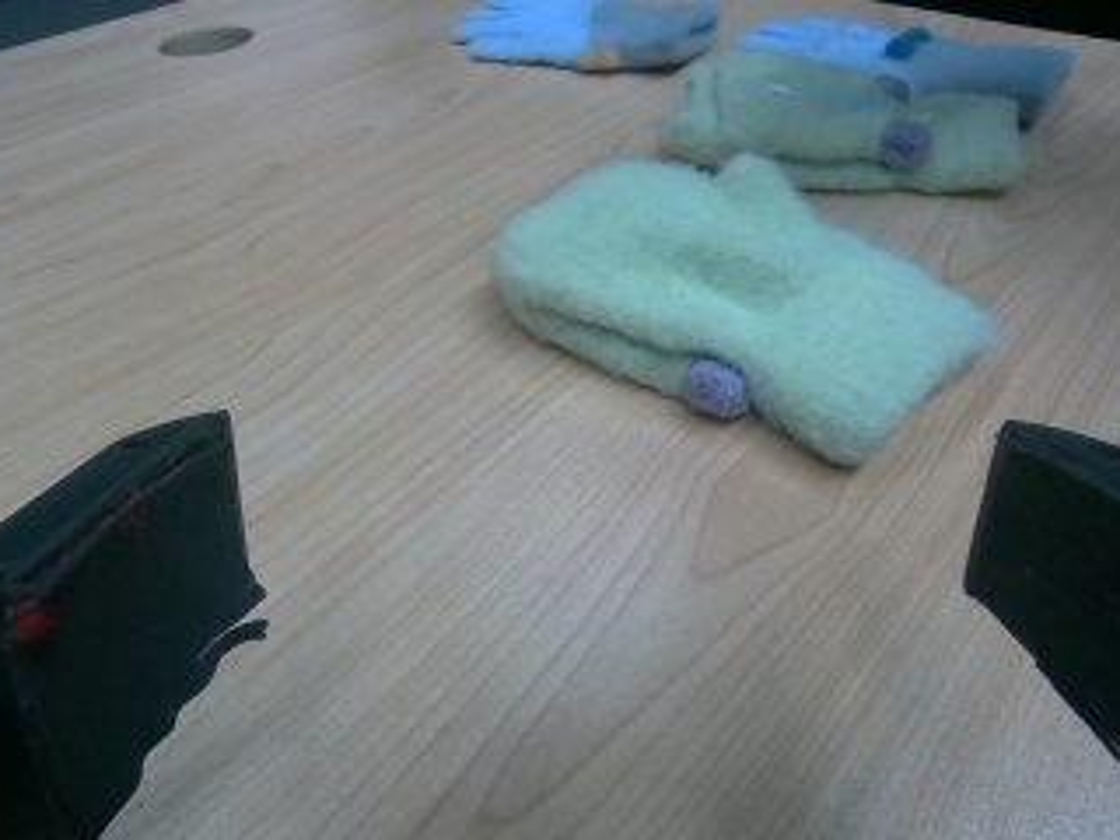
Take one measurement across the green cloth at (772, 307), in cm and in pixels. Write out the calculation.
Real size ~ 10.6 cm
Edges: (551, 197), (933, 388)
Size in pixels = sqrt((933 - 551)**2 + (388 - 197)**2) = 427 px
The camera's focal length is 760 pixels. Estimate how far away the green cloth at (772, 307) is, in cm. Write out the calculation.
Distance = focal length * real size / size in pixels = 760 * 10.6 / 427 = 18.9 cm
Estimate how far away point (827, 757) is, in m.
0.121
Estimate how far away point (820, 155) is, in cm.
24.8
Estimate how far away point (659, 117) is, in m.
0.307
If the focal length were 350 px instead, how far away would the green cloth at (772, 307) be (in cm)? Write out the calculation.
Distance = focal length * real size / size in pixels = 350 * 10.6 / 427 = 8.7 cm
